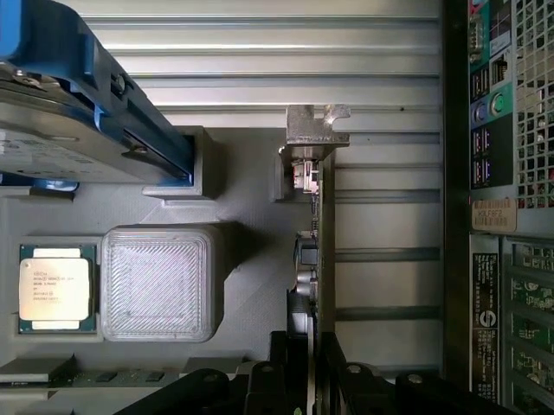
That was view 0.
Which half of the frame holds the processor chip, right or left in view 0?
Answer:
left
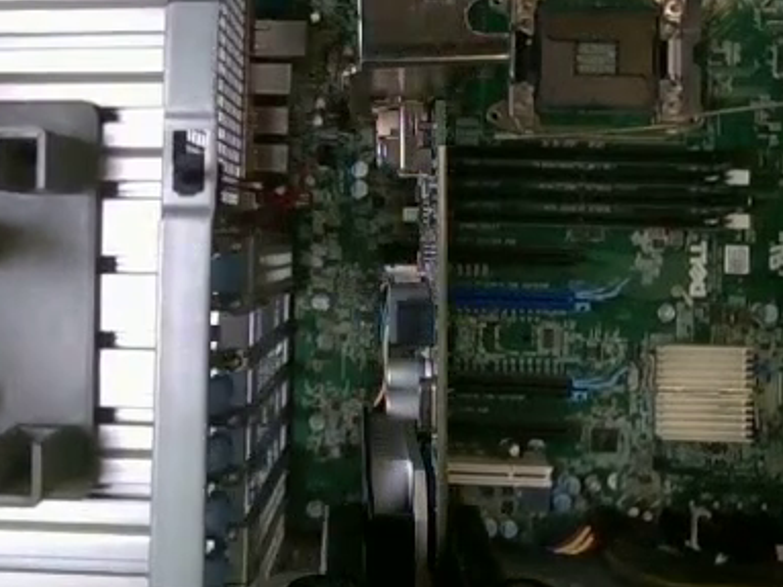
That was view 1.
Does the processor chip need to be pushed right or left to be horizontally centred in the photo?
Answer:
left
